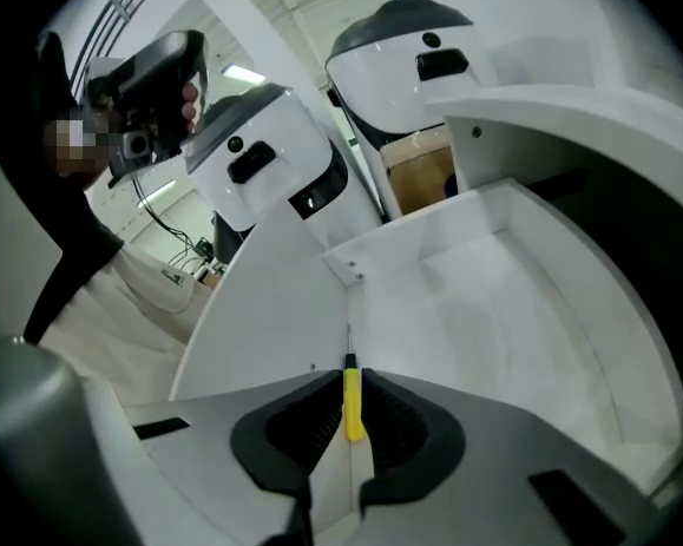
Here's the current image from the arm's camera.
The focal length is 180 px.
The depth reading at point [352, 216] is 28.0 inches.
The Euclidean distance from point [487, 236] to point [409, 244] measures 4.9 inches.
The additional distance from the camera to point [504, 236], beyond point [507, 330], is 2.5 inches.
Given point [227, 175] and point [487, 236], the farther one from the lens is point [227, 175].
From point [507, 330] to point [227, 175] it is 31.2 inches.
